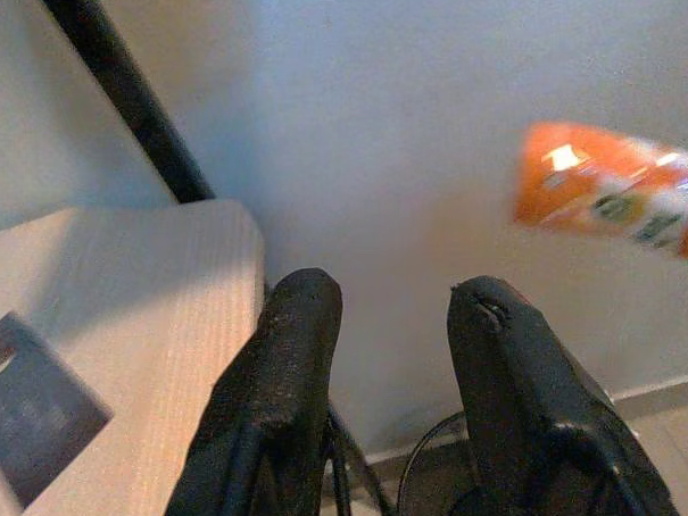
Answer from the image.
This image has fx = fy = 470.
Question: Which object, the spot at 524,80 or the spot at 8,129, has more distance to the camera?
Answer: the spot at 524,80

Question: Who's closer to the camera, the spot at 231,161 or the spot at 320,250?
Answer: the spot at 231,161

Question: How much distance separates the camera from the spot at 33,221? Roughly is fine.
Answer: 36 centimeters

Question: Checking: how far is the spot at 33,221 from the spot at 320,250? Roughly is fine.
Answer: 23 centimeters

Question: Report the depth value at the spot at 444,176. Roughly is fine.
Answer: 40 centimeters

Question: I'd like the distance from the camera to the spot at 239,159. Roughly is fine.
Answer: 36 centimeters

